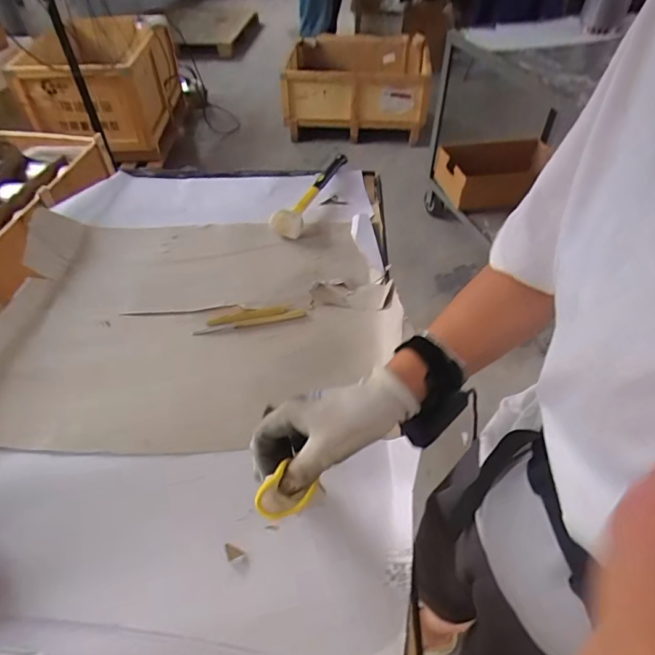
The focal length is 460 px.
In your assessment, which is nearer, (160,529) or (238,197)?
(160,529)

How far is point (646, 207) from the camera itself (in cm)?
24.0

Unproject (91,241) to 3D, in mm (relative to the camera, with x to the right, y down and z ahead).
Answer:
(-467, -170, 909)

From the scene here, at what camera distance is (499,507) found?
15.80 inches

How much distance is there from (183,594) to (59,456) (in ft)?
0.819

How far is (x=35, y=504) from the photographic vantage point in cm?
54.2

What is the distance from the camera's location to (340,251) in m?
0.892

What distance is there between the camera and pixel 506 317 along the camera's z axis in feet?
1.343

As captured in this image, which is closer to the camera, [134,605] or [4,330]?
[134,605]

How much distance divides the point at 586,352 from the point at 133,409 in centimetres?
57.6

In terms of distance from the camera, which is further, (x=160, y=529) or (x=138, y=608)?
(x=160, y=529)

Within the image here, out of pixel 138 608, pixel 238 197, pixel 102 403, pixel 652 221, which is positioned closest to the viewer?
pixel 652 221

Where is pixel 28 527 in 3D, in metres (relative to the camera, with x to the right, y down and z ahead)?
(-0.345, 0.230, 0.529)

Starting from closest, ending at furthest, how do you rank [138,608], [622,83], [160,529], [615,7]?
[622,83] → [138,608] → [160,529] → [615,7]

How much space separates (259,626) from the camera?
473mm

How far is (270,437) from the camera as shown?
0.399 meters

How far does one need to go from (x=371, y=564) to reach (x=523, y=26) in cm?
239.2

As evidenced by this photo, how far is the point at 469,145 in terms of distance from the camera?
7.893 ft

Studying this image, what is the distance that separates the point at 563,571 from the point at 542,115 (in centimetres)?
270.6

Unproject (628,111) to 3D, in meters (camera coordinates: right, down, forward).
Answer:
(0.169, -0.122, 0.259)

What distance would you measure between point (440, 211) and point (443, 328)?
2280 millimetres

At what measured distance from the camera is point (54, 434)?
63.0 centimetres

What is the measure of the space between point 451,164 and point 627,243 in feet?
7.049
